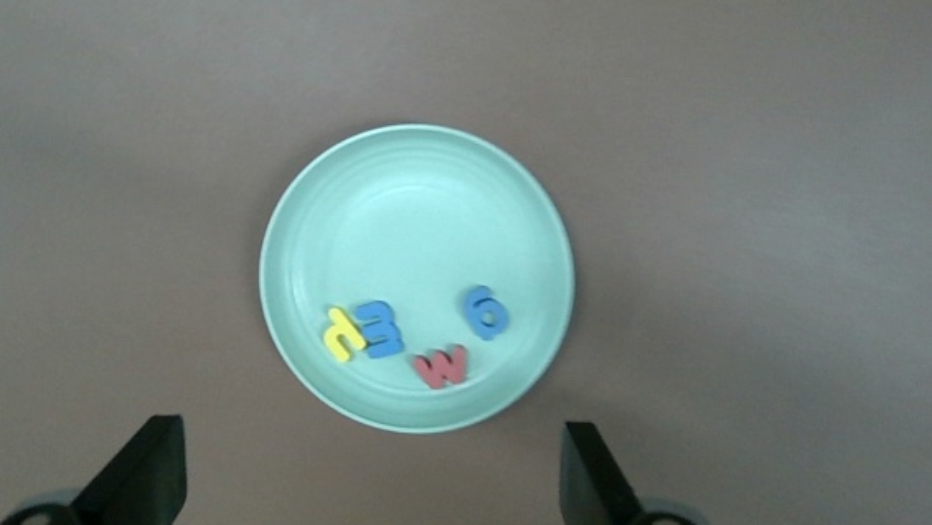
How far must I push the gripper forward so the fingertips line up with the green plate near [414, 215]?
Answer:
267 millimetres
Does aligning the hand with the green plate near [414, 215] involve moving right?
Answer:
Yep
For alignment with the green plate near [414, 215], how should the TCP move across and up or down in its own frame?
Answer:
Right 10 millimetres / up 36 millimetres
